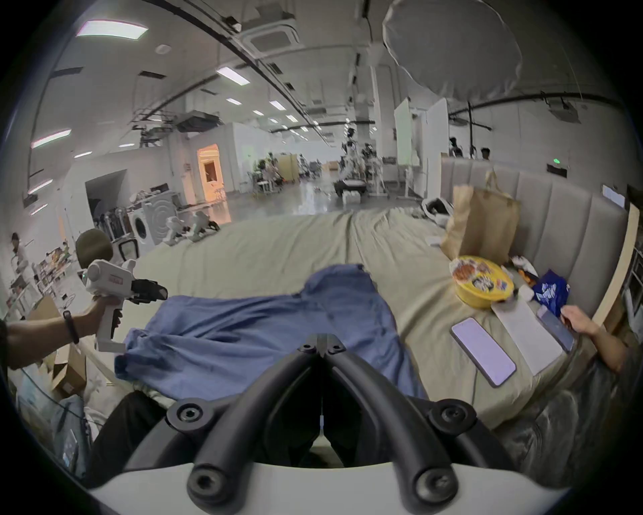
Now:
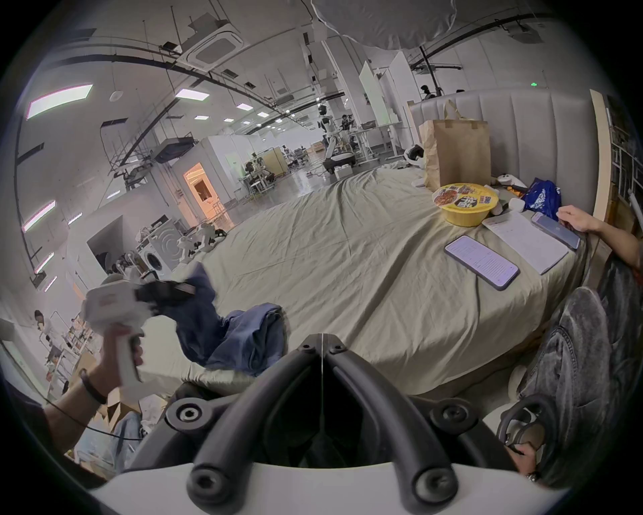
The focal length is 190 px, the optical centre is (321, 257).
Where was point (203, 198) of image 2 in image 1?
[208, 179]
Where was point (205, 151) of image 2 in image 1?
[225, 135]
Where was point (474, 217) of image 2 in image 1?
[486, 302]
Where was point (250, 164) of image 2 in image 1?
[264, 162]
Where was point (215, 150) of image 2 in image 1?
[235, 137]
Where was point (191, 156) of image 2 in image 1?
[210, 135]
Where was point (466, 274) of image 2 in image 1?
[466, 364]
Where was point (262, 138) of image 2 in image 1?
[283, 140]
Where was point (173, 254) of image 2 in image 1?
[160, 227]
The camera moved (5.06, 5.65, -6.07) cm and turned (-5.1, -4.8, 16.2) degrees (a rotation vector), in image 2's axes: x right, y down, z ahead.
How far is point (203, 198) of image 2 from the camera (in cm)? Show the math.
Same point in image 1: (208, 179)
Lens distortion: too large to triangulate
Depth by eye ~ 657.1 cm
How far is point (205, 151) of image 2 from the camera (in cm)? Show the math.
Same point in image 1: (225, 135)
Lens distortion: too large to triangulate
Depth by eye ~ 561.3 cm
